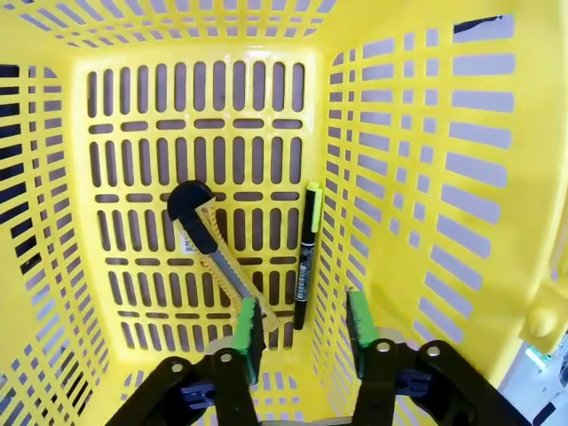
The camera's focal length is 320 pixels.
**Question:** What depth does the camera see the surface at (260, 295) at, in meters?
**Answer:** It's roughly 0.261 m from the lens.

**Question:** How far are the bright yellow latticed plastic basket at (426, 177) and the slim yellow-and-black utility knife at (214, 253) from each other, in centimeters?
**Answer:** roughly 16.7 cm

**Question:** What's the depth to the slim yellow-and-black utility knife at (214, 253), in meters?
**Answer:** The depth is 0.237 m.

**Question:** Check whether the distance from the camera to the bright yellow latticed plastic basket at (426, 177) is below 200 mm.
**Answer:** yep

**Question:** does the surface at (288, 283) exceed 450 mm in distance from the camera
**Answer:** nope

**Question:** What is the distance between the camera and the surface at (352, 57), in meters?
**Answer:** 0.166 m from the camera.

